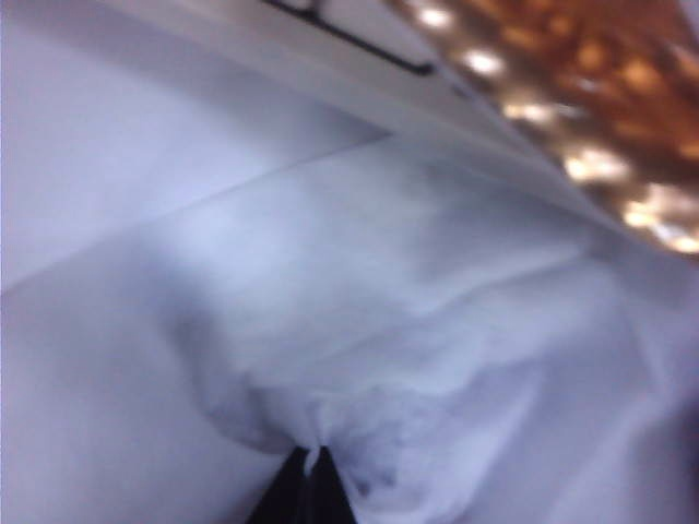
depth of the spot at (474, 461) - 10.7 centimetres
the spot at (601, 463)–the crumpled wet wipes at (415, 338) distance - 4.9 centimetres
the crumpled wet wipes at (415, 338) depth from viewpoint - 10.9 centimetres
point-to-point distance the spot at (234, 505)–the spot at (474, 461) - 5.2 centimetres
